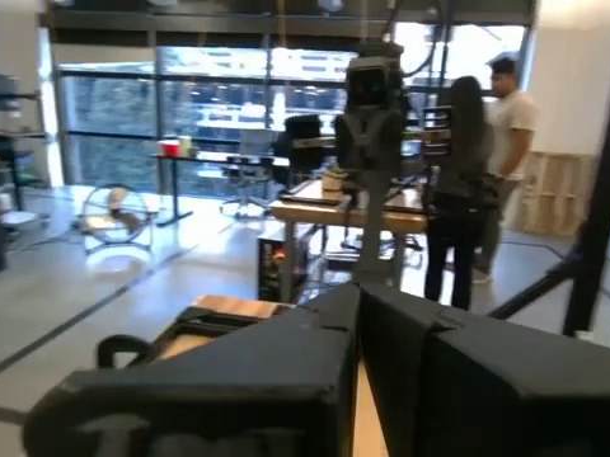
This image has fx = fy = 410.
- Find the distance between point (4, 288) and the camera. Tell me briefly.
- The distance from the camera to point (4, 288) is 113.4 inches.
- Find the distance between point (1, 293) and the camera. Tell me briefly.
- The distance from the camera to point (1, 293) is 110.0 inches.
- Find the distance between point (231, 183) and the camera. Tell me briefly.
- The distance from the camera to point (231, 183) is 198.2 inches.
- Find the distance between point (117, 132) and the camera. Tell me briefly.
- The distance from the camera to point (117, 132) is 205.7 inches.
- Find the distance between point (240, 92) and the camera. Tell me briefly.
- The distance from the camera to point (240, 92) is 195.6 inches.
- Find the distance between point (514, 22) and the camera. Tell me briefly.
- The distance from the camera to point (514, 22) is 164.9 inches.
